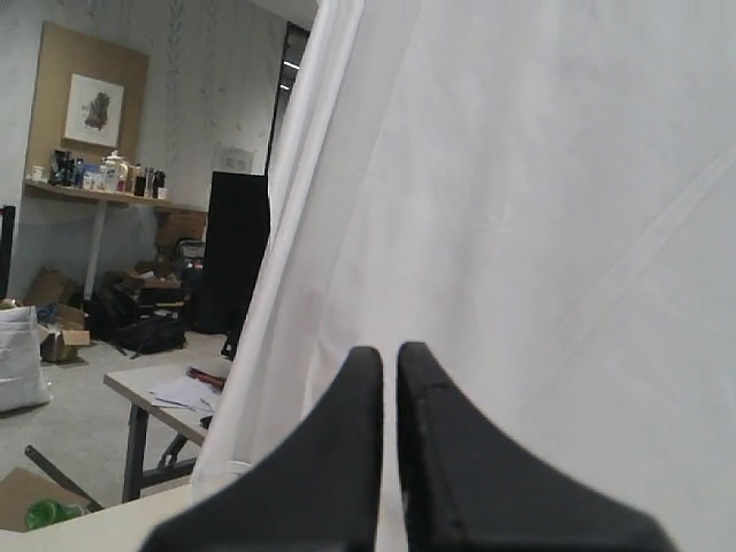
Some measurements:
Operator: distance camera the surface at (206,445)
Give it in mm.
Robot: 960mm
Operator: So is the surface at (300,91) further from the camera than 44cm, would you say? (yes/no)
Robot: yes
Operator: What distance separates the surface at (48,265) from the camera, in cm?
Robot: 461.0cm
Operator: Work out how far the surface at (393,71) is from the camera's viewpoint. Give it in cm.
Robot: 82.9cm
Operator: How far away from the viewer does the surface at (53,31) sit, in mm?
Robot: 4461mm
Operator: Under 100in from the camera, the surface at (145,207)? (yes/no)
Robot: no
